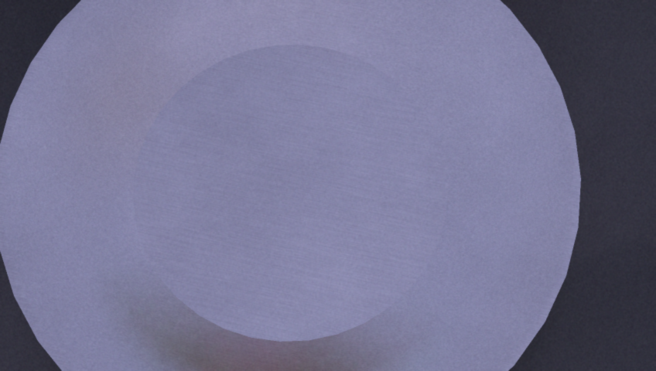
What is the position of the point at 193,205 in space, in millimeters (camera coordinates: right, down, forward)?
(-49, 7, 347)

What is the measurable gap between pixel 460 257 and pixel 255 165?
3.20 inches

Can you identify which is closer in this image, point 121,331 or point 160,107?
point 121,331

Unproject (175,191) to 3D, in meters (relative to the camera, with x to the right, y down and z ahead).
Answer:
(-0.055, 0.002, 0.349)

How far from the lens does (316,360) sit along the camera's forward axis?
0.325 meters

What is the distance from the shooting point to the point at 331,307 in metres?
0.335

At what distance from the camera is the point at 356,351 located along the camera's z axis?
1.070 feet

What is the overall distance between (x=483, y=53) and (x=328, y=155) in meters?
0.068

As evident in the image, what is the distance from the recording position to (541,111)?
340 millimetres

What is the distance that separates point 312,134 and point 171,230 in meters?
0.062

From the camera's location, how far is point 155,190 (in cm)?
34.9

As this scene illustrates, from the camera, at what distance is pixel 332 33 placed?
367 mm

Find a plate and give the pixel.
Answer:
(288, 186)

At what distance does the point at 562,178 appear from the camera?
1.082 ft

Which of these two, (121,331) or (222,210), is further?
(222,210)

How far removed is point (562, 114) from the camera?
336 millimetres

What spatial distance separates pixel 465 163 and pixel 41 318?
15.6 centimetres
